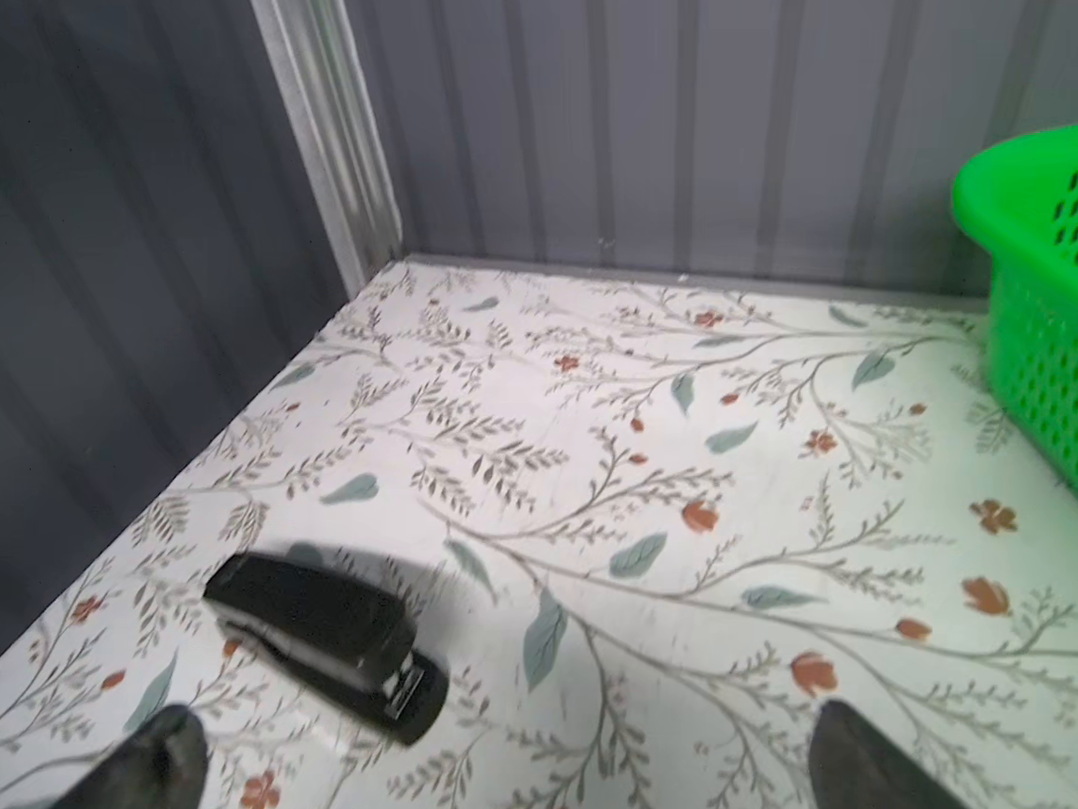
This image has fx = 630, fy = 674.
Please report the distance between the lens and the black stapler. 21.0 cm.
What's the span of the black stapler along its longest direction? 10.5 cm.
